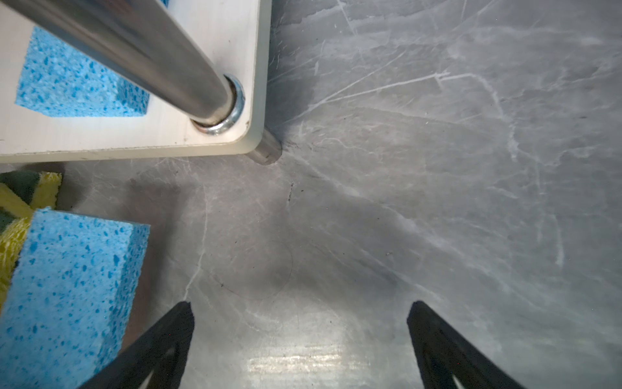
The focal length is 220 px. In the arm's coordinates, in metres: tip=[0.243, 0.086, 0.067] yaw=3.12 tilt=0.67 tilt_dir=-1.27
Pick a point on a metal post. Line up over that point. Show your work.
Metal post: pixel (128, 34)
Going straight down, the gripper lands at: (322, 281)
Gap right in the image ≈ -0.036 m
Gap up in the image ≈ 0.085 m
Image right, in the arm's axes = (cos(yaw), sin(yaw)) = (cos(3.12), sin(3.12)) = (-1.000, 0.022)
Image up, in the arm's axes = (-sin(yaw), cos(yaw)) = (-0.022, -1.000)
Move = gap right * image right + gap up * image up = -0.036 * (-1.000, 0.022) + 0.085 * (-0.022, -1.000) = (0.034, -0.086) m
Target = tip + move = (0.243, 0.086) + (0.034, -0.086) = (0.277, 0.000) m
Distance to move = sqrt(0.034^2 + (-0.086)^2) = 0.092 m
Lined up before moving (within 0.02 m)? 0.092 >= 0.02, so no
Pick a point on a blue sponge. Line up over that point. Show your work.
Blue sponge: pixel (68, 305)
Going straight down, the gripper lands at: (322, 281)
Gap right in the image ≈ -0.142 m
Gap up in the image ≈ -0.008 m
Image right, in the arm's axes = (cos(yaw), sin(yaw)) = (cos(3.12), sin(3.12)) = (-1.000, 0.022)
Image up, in the arm's axes = (-sin(yaw), cos(yaw)) = (-0.022, -1.000)
Move = gap right * image right + gap up * image up = -0.142 * (-1.000, 0.022) + (-0.008) * (-0.022, -1.000) = (0.142, 0.005) m
Target = tip + move = (0.243, 0.086) + (0.142, 0.005) = (0.385, 0.091) m
Distance to move = sqrt(0.142^2 + 0.005^2) = 0.142 m
Lined up before moving (within 0.02 m)? 0.142 >= 0.02, so no
